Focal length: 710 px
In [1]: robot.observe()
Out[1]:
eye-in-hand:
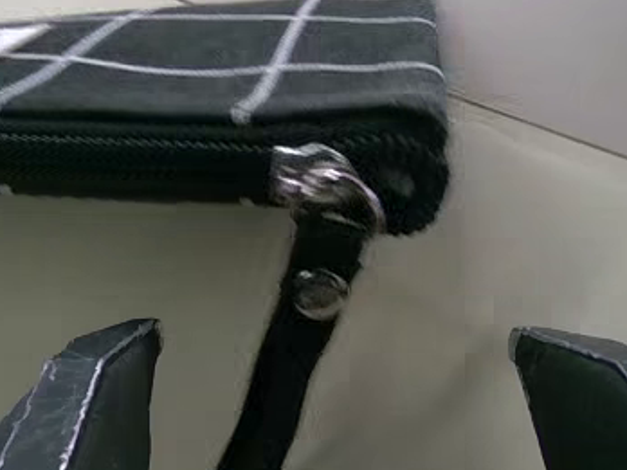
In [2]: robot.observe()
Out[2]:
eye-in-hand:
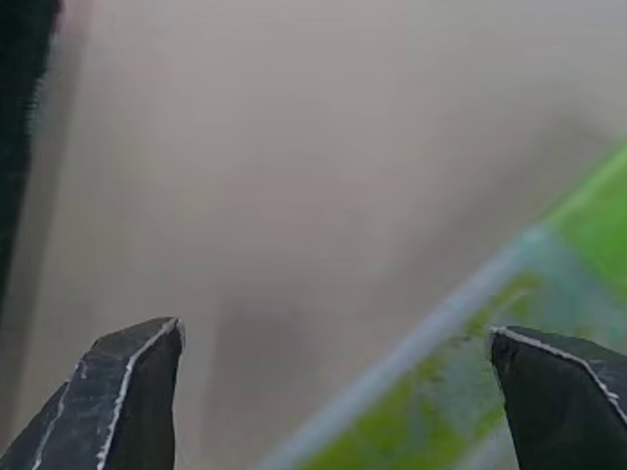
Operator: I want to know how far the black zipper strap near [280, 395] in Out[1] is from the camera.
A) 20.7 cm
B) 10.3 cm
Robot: B
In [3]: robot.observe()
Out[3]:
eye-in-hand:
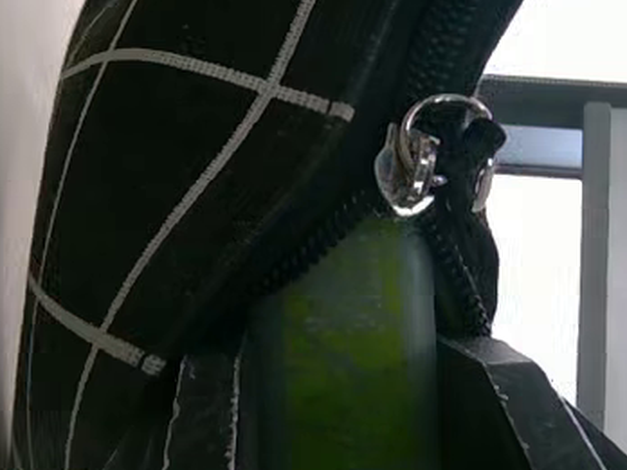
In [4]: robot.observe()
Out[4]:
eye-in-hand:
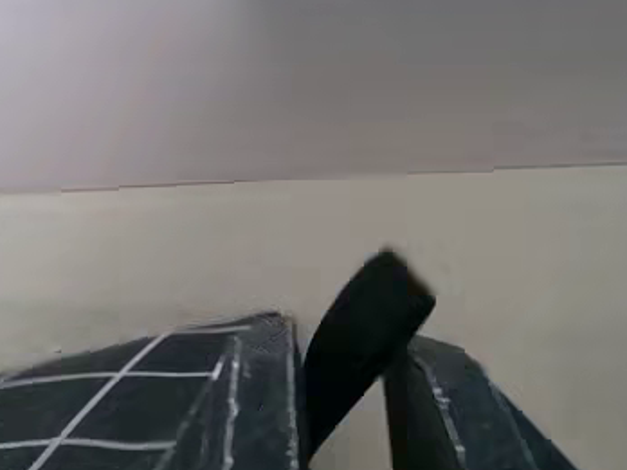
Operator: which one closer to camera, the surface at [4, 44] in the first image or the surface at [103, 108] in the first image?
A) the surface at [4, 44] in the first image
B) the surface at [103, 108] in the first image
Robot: B
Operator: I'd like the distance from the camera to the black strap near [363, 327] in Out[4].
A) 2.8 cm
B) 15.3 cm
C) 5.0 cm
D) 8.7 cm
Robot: D
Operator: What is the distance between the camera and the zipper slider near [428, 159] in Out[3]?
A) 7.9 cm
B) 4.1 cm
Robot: A
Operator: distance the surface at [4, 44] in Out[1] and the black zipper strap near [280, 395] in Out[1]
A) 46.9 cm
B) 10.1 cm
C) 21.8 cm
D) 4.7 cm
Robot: B
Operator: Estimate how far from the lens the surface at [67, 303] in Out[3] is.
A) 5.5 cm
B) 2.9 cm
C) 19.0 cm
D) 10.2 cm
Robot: D
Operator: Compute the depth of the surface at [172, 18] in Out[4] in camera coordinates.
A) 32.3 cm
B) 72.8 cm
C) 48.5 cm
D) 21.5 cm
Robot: A
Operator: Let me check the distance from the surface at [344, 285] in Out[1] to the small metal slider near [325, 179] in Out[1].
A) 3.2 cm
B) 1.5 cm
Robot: B
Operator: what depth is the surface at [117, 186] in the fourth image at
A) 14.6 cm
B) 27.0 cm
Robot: B
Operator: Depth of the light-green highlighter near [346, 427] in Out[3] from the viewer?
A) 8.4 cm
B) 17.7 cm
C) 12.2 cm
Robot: A
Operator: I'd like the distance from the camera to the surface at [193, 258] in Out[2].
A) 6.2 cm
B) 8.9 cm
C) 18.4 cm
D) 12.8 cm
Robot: D
